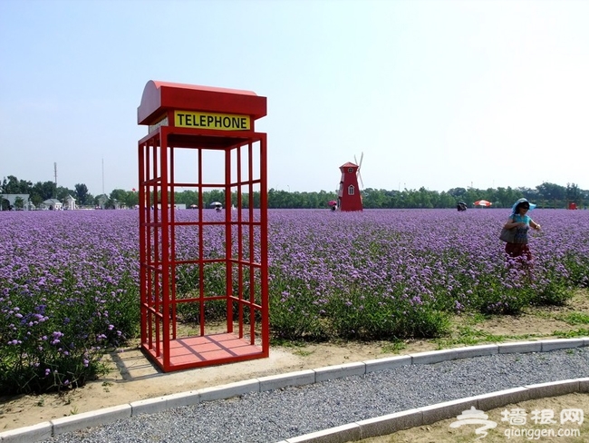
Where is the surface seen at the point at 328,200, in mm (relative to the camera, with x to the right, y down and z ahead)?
(4779, -2995, 78562)

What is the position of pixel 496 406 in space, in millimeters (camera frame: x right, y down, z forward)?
(1607, 1470, 4453)

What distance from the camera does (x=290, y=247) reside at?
11.6m

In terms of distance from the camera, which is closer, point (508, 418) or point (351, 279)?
point (508, 418)

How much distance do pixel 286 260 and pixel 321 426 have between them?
5822 millimetres

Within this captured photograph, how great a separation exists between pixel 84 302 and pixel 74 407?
1.71 metres

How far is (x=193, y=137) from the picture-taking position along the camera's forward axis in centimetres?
596

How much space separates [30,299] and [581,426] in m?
4.97

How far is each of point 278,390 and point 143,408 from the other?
1136mm

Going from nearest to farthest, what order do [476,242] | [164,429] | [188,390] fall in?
[164,429] < [188,390] < [476,242]

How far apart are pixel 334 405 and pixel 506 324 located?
3807 mm

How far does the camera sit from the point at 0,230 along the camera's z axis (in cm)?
1479

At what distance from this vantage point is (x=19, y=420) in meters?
4.01

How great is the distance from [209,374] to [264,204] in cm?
171

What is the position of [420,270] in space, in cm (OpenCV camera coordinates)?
(195, 77, 870)

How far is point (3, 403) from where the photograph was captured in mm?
4355

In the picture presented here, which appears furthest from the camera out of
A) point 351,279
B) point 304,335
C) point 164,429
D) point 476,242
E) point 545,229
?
point 545,229

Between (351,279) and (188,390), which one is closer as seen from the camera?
(188,390)

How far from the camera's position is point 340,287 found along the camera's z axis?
724 cm

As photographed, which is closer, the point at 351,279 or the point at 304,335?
the point at 304,335

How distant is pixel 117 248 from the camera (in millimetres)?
10422

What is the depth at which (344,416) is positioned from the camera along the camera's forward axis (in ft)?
13.6

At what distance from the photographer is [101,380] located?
491 centimetres
